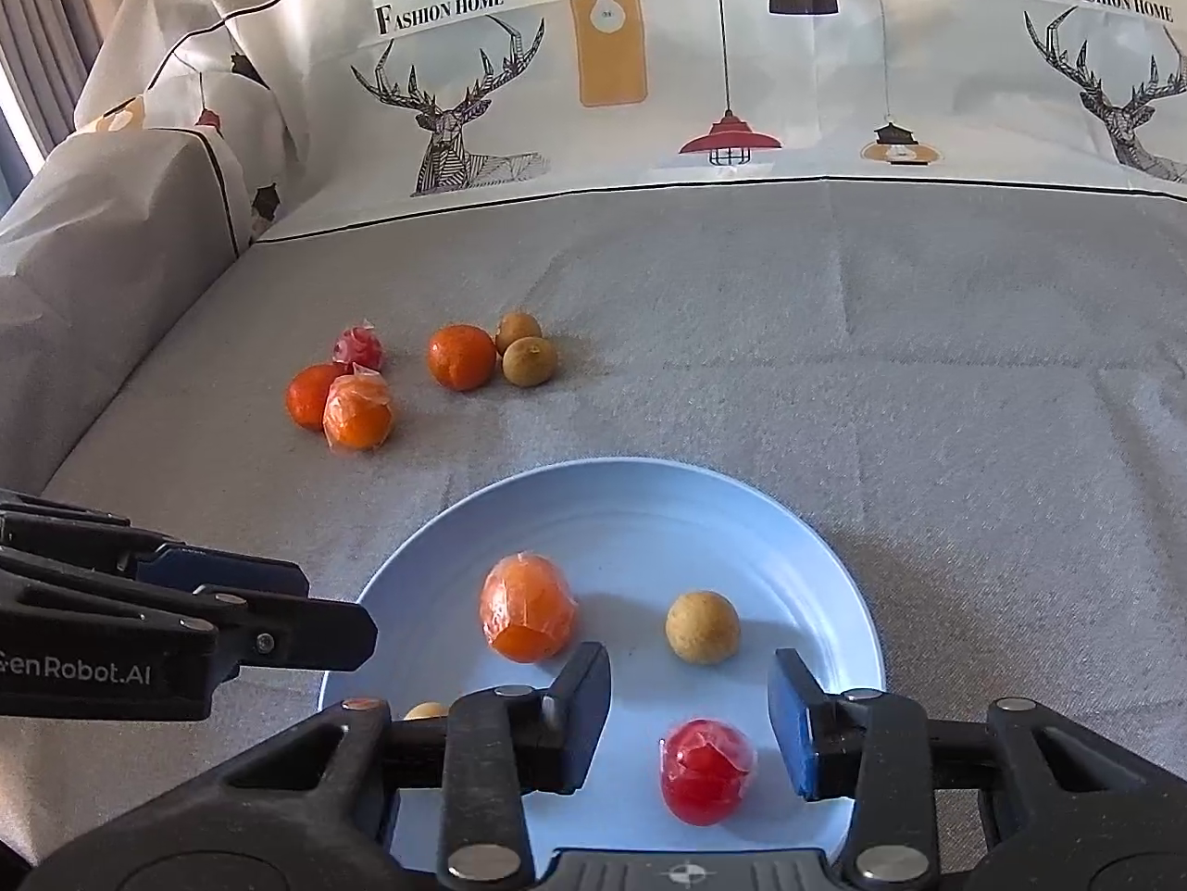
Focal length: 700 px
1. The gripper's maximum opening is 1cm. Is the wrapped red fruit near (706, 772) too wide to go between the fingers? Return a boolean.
True
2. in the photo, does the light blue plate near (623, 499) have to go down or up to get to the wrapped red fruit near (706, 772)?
Down
